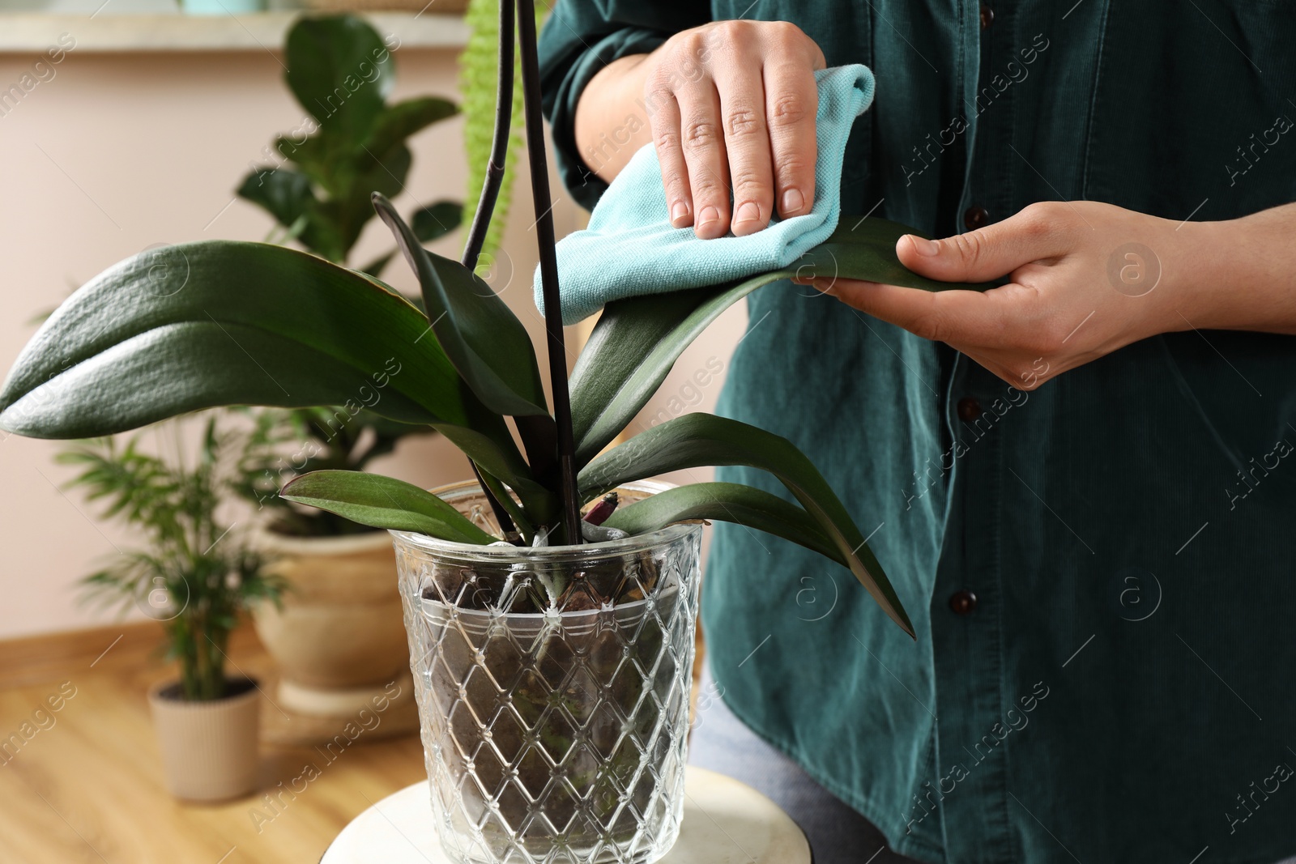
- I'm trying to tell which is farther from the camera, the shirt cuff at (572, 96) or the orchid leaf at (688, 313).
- The shirt cuff, by depth.
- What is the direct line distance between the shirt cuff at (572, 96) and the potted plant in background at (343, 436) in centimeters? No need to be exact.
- Somewhere around 96 cm.
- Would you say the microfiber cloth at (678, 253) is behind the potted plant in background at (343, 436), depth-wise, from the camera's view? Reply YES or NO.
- NO
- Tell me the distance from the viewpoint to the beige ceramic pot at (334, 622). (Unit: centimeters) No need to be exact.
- Estimated at 167 cm.
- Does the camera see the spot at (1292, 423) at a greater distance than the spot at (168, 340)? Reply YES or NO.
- YES
